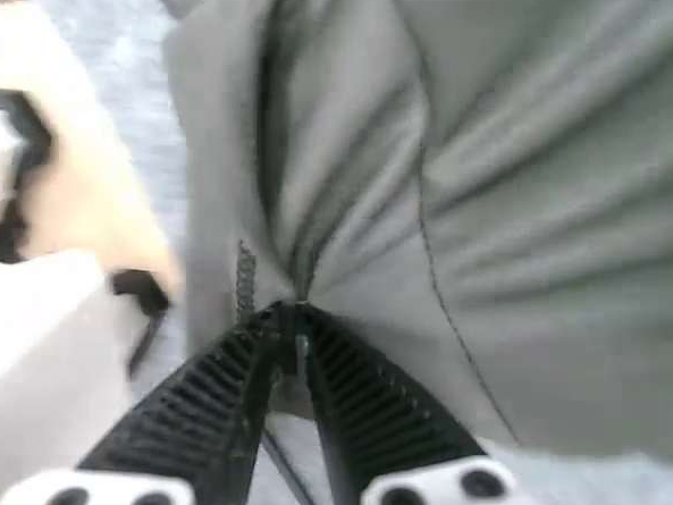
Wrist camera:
Depth reading at the olive shirt located at (513, 153)? In inches, please. 4.2 inches
Need to know the nearer one: the spot at (318, 144) or the spot at (392, 461). the spot at (392, 461)
Depth reading at the spot at (326, 127)? In inches, please. 4.2 inches
Let me know the depth of the spot at (430, 163). In inches, please. 4.4 inches
For this image, determine the depth of the spot at (146, 143). In inches, please. 4.8 inches
